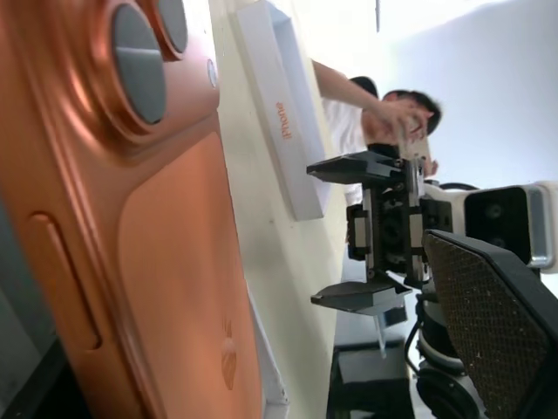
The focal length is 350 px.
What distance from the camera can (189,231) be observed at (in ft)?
0.250

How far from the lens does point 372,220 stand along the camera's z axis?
0.225m

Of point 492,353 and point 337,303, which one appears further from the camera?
point 337,303

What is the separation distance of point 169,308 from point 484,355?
2.50 inches

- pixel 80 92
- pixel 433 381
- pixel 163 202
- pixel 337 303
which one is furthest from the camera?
pixel 433 381

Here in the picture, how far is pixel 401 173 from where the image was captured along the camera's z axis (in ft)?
0.693

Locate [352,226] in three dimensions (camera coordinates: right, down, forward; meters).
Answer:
(0.049, 0.010, 0.234)

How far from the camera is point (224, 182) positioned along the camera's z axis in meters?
0.108

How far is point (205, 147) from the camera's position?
0.092 metres

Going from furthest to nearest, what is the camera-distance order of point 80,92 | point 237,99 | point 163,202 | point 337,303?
point 237,99
point 337,303
point 163,202
point 80,92

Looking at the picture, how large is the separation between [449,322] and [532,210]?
0.119 meters

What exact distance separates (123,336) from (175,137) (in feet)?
0.131

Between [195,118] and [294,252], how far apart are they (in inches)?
8.76

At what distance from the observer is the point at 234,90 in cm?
23.8

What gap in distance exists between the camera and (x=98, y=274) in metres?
0.048

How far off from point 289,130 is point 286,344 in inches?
6.66

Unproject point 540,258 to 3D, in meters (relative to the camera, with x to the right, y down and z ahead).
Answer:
(0.125, 0.022, 0.165)

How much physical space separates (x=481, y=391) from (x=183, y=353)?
62mm

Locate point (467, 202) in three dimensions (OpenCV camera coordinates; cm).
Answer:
(10.5, -0.6, 19.4)

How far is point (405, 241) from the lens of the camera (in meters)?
0.210

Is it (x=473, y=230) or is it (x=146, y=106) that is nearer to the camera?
(x=146, y=106)

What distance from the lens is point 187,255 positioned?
7.4 centimetres
